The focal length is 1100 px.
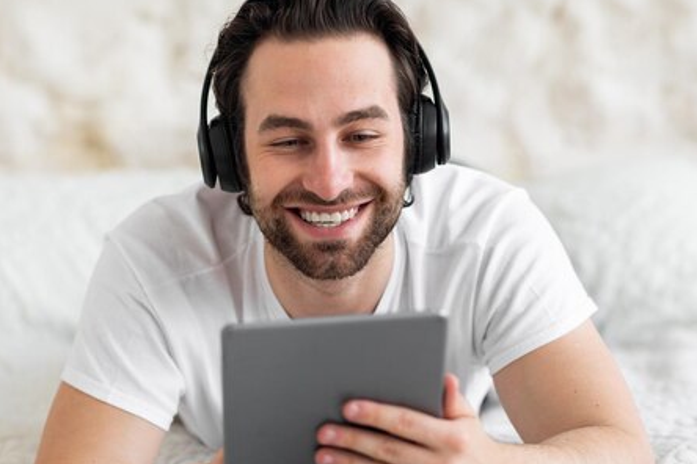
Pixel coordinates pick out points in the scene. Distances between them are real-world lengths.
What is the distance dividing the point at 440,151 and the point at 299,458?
0.45 metres

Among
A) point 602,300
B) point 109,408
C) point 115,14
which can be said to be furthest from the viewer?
point 115,14

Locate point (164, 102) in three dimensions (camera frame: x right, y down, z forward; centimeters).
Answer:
(-39, -28, 235)

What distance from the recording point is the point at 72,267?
188 centimetres

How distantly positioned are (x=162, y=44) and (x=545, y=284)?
1.34 m

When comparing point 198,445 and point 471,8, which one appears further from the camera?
point 471,8

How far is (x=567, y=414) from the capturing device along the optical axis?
1.18 meters

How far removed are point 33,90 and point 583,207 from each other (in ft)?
3.77

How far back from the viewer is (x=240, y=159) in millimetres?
1259

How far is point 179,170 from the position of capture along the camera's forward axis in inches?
89.9

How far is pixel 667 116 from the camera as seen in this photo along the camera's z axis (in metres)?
2.52

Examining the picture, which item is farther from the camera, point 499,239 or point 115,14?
point 115,14

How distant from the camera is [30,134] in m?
2.30

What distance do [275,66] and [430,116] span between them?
18 cm

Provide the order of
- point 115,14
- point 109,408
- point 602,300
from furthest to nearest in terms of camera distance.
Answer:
point 115,14
point 602,300
point 109,408

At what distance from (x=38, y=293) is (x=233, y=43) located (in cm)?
76

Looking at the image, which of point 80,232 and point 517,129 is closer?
point 80,232

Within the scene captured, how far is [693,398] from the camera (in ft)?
4.91

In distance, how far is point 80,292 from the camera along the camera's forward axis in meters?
1.87

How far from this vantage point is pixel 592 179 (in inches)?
81.3

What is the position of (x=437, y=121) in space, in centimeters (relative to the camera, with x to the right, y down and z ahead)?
(10, -12, 123)

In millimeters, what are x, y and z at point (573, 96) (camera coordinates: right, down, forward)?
(502, -302, 2486)

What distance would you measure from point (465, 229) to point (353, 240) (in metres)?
0.18
